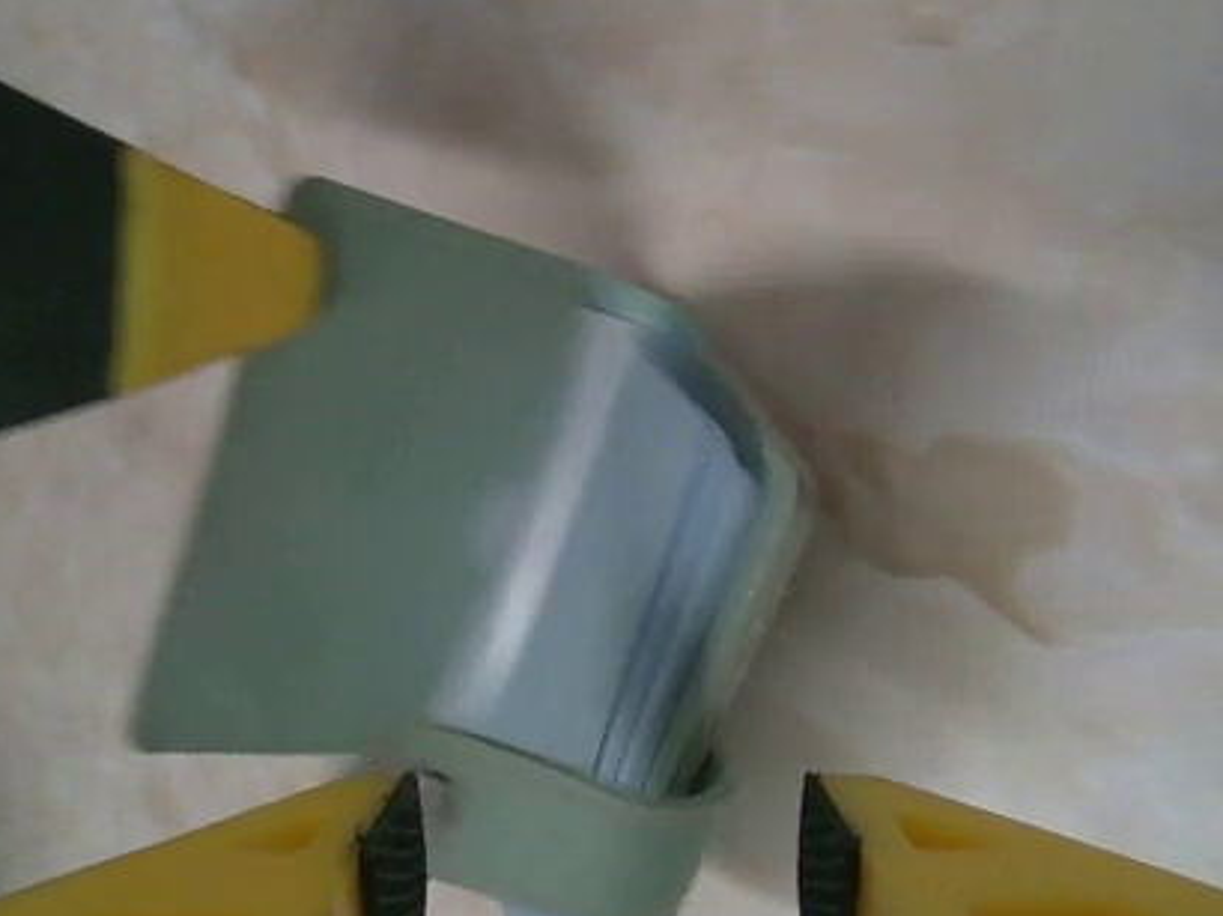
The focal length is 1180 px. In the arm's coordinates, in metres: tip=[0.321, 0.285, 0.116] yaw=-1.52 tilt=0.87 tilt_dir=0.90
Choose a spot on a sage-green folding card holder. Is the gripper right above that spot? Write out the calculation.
Sage-green folding card holder: at (383, 437)
Spot straight below the gripper: (1082, 671)
Error right in the picture ≈ -0.091 m
Error up in the picture ≈ 0.036 m
Picture right, in the arm's axes = (cos(yaw), sin(yaw)) = (cos(-1.52), sin(-1.52)) = (0.051, -0.999)
Picture up, in the arm's axes = (-sin(yaw), cos(yaw)) = (0.999, 0.051)
Move = error right × picture right + error up × picture up = -0.091 × (0.051, -0.999) + 0.036 × (0.999, 0.051) = (0.031, 0.093) m
Target = tip + move = (0.321, 0.285) + (0.031, 0.093) = (0.352, 0.378) m
Length of the move = √(0.031² + 0.093²) = 0.098 m
Lined up (within 0.02 m)? 0.098 ≥ 0.02, so no
